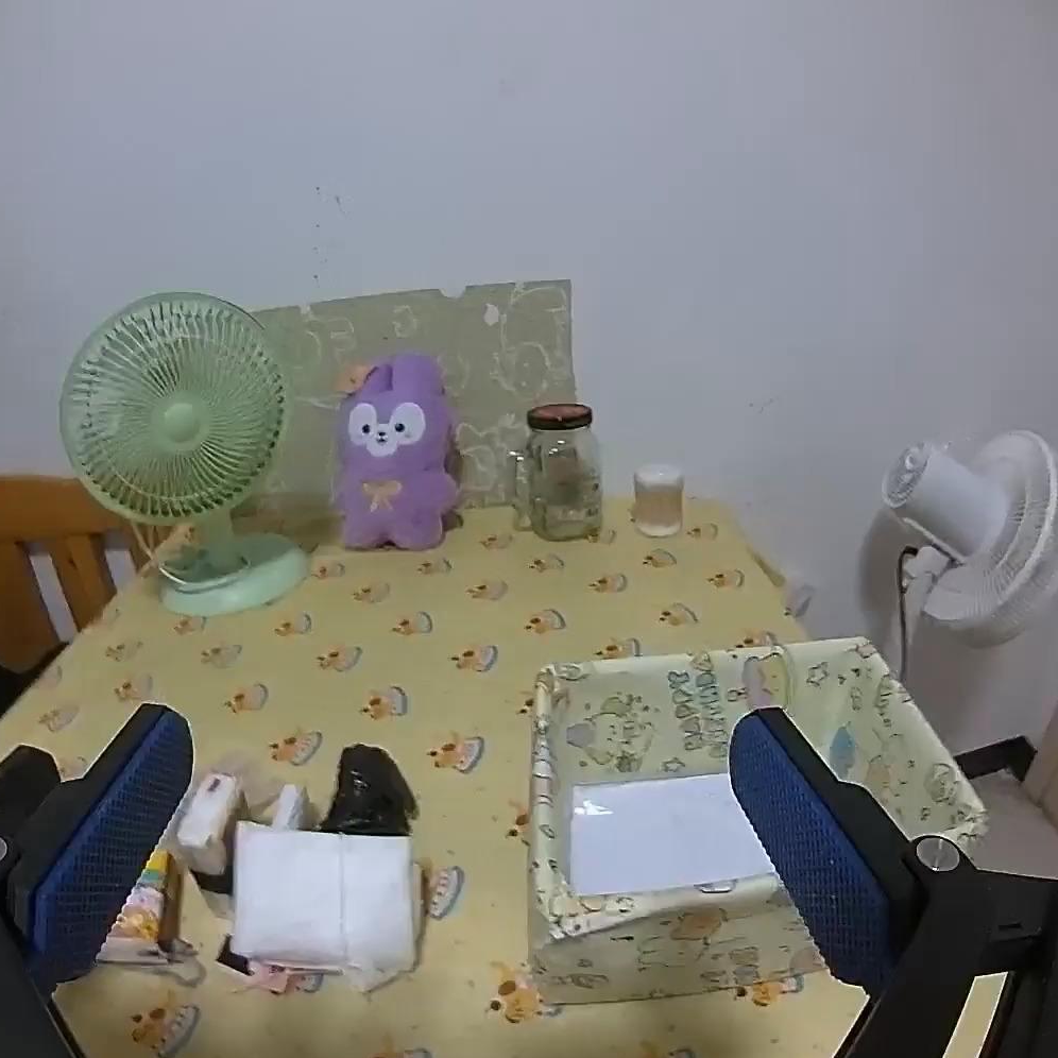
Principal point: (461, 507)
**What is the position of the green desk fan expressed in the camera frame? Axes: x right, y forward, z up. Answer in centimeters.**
[-23.8, 51.1, 11.5]

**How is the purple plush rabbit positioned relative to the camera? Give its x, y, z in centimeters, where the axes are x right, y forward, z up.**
[-6.8, 70.6, 3.8]

